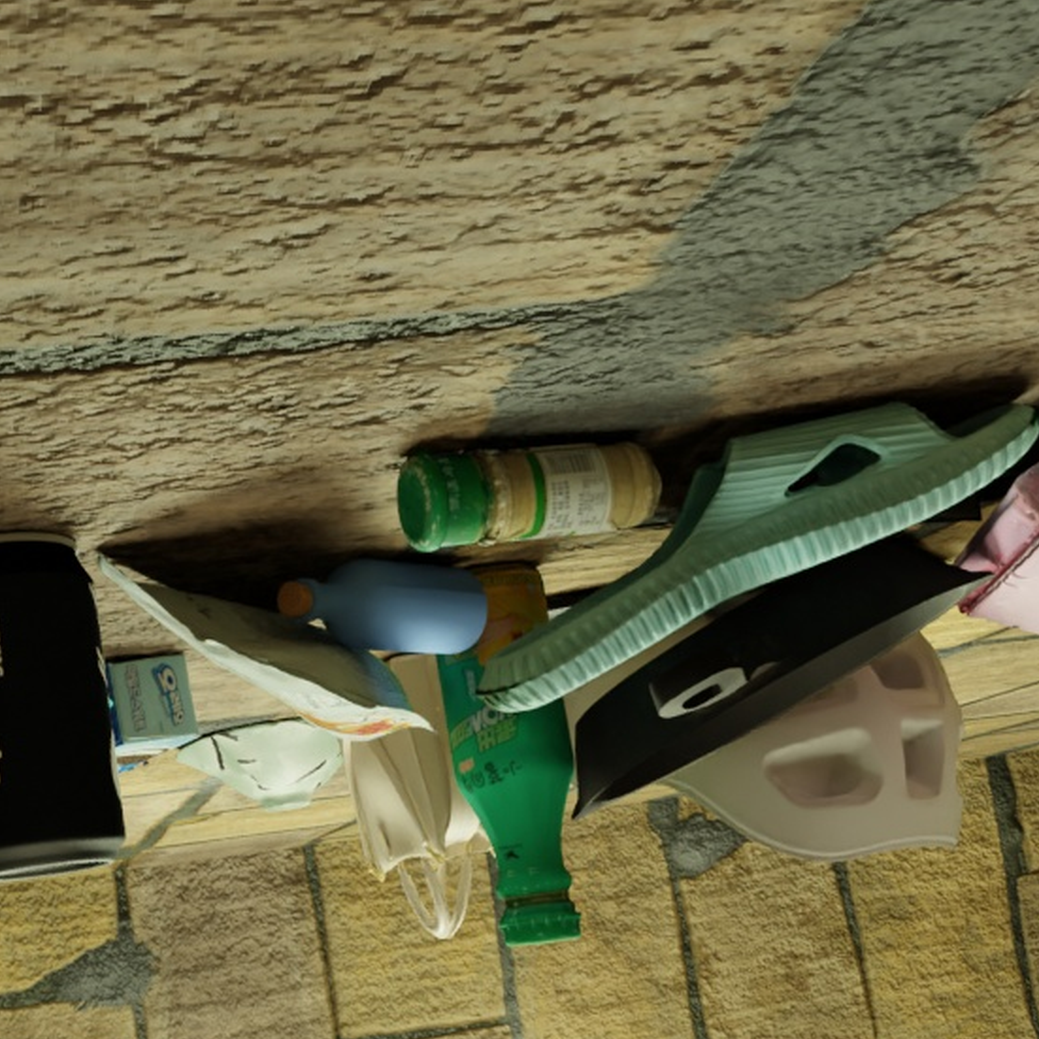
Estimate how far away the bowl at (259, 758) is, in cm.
152.2
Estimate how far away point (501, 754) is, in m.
0.937
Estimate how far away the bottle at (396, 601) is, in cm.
90.5
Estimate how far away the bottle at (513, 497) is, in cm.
73.6
